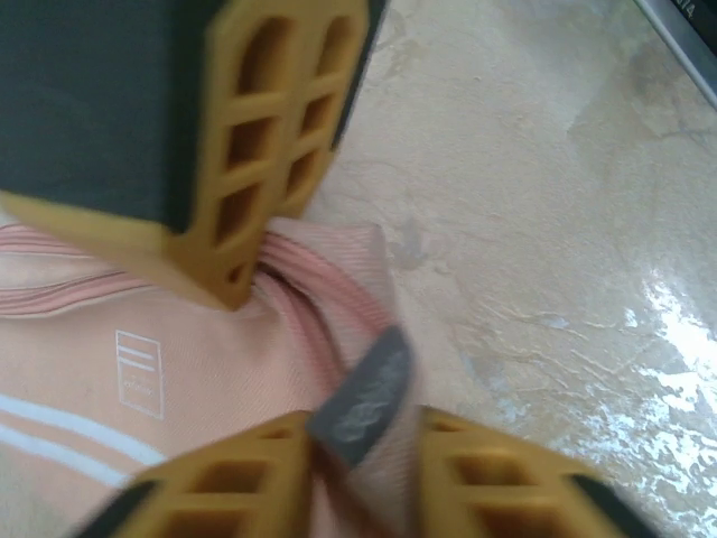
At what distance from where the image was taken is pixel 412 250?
7.13 inches

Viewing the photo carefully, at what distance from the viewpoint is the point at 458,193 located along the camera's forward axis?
0.184m

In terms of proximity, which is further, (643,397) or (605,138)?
(605,138)

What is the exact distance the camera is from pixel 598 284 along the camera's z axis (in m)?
0.151

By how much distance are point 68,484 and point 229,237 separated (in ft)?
0.595

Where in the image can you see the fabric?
(168, 358)

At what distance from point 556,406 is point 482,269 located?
54 mm

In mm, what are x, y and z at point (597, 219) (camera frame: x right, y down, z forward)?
(89, -18, 160)

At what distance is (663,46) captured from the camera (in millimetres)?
176

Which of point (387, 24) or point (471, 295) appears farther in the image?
point (387, 24)

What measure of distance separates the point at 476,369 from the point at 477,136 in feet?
0.331

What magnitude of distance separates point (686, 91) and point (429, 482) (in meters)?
0.185

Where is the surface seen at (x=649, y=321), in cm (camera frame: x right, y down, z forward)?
(9.6, 1.7, 14.2)

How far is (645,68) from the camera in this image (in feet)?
0.577

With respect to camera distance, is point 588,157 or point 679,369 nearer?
point 679,369

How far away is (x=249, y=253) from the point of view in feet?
0.235

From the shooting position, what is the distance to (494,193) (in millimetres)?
178

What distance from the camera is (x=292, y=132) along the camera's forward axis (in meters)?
0.062
